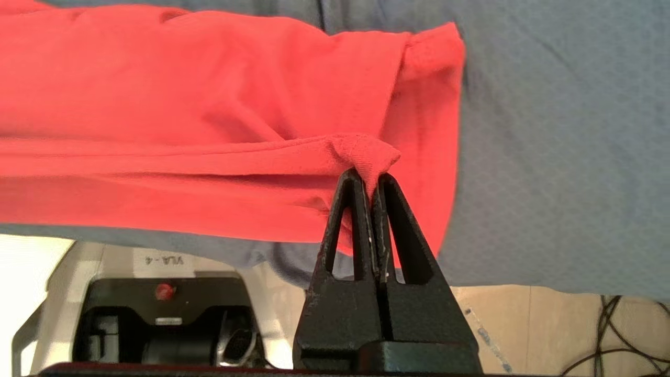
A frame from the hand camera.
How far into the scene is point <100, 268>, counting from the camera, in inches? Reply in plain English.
Relative to the camera, point <100, 268> sits at a depth of 22.3 inches.
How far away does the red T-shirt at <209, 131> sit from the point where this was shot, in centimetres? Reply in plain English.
The distance from the camera to the red T-shirt at <209, 131> is 19.7 centimetres.
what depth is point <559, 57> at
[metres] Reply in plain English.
From where the picture was taken, point <559, 57> is about 0.196 metres away.
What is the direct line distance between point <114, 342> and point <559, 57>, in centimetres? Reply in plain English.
The 3D distance between point <114, 342> and point <559, 57> comes to 72.9 centimetres.
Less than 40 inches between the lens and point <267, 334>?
Yes
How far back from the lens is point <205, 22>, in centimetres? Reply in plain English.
Point <205, 22> has a depth from the camera of 18.3 centimetres.
